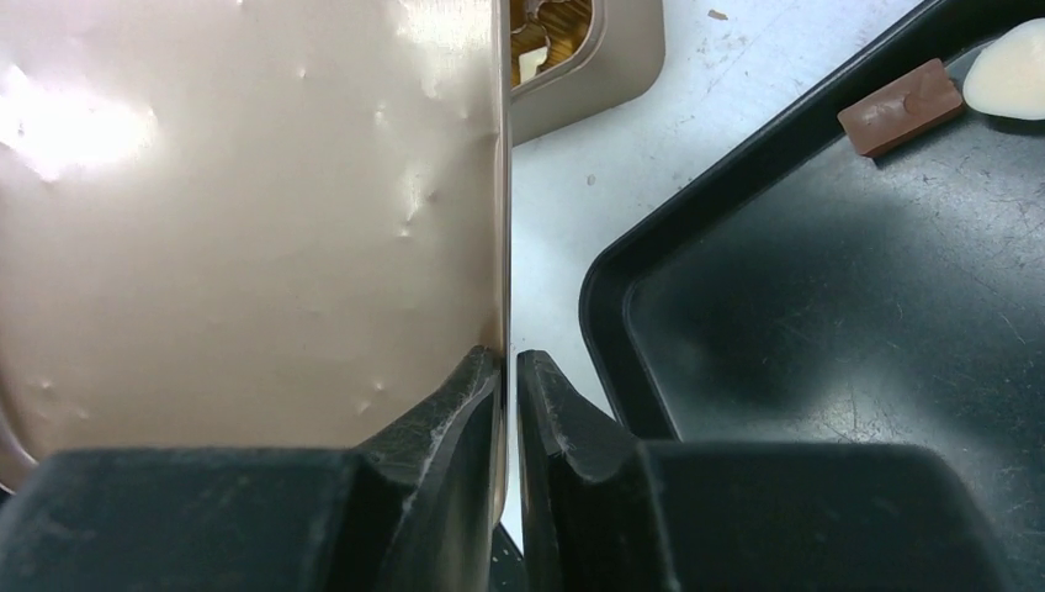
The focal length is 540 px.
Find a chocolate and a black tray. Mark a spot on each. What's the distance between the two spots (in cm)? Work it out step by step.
Chocolate: pixel (916, 101), depth ≈ 19.8 cm
Black tray: pixel (815, 302), depth ≈ 23.7 cm
Difference across the image ≈ 7.8 cm
Depth difference = 23.7 - 19.8 = 3.9 cm
Straight-line distance = √(difference across the image² + depth difference²) = √(7.8² + 3.9²) = 8.7 cm
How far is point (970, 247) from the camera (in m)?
0.198
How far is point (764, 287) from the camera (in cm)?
25.4
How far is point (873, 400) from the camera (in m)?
0.220
